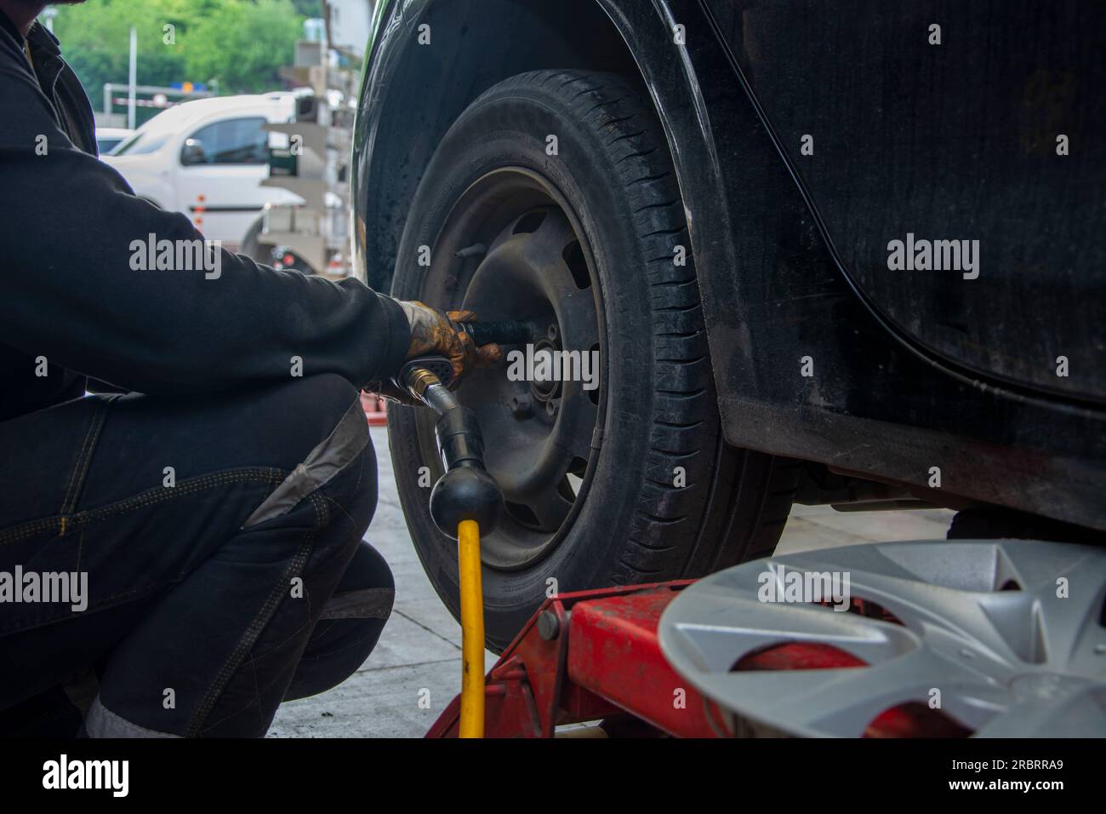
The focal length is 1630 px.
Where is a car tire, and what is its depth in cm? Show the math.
Pixel: (641, 345)
Edges: (530, 74), (627, 584)
Size in pixels = sqrt((627 - 530)^2 + (584 - 74)^2) = 519 px
Real size: about 52.7 cm
Distance from the camera = focal length * real size / size in pixels = 1630 * 52.7 / 519 = 165.5 cm
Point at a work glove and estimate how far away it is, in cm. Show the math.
Pixel: (438, 343)
Edges: (365, 386), (475, 319)
Size in pixels = sqrt((475 - 365)^2 + (386 - 319)^2) = 129 px
Real size: about 14.1 cm
Distance from the camera = focal length * real size / size in pixels = 1630 * 14.1 / 129 = 178.2 cm
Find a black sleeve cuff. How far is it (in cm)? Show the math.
Pixel: (394, 338)
Edges: (393, 375), (395, 300)
Size in pixels = sqrt((395 - 393)^2 + (375 - 300)^2) = 75 px
Real size: about 7.8 cm
Distance from the camera = focal length * real size / size in pixels = 1630 * 7.8 / 75 = 169.5 cm
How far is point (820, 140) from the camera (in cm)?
142.6
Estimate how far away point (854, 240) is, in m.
1.409
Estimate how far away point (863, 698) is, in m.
1.178
